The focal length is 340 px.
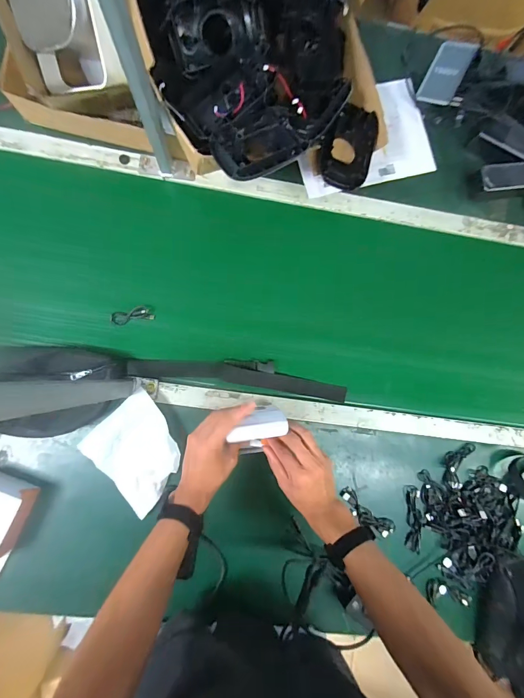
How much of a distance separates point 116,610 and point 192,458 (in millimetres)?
187

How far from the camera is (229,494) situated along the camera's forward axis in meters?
0.666

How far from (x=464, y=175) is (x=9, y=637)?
164.8cm

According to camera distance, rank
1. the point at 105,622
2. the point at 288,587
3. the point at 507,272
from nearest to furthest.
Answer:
1. the point at 105,622
2. the point at 288,587
3. the point at 507,272

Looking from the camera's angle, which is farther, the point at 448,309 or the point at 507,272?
the point at 448,309

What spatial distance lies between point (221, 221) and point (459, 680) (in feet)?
2.805

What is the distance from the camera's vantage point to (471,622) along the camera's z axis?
2.184 feet

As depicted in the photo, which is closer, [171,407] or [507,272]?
[171,407]

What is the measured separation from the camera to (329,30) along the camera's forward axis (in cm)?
61.0

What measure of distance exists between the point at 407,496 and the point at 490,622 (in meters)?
0.279

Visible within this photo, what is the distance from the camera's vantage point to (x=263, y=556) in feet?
2.104

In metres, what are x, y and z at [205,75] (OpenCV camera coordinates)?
(-0.094, -0.454, 0.570)

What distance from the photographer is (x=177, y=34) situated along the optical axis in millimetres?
535

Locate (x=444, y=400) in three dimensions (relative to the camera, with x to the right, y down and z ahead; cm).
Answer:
(56.5, 16.1, 106.7)

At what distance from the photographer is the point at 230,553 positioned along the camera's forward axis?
0.643m

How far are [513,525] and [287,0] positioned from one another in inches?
40.93

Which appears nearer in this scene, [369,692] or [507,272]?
[369,692]

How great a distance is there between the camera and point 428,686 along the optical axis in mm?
349

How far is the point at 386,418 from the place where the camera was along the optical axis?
0.694 m

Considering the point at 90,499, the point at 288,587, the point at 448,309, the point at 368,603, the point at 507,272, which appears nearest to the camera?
the point at 368,603

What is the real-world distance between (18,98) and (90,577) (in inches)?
33.43

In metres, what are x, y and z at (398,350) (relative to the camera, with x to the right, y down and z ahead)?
(0.428, 0.006, 1.076)

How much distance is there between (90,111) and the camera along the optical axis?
0.619 m
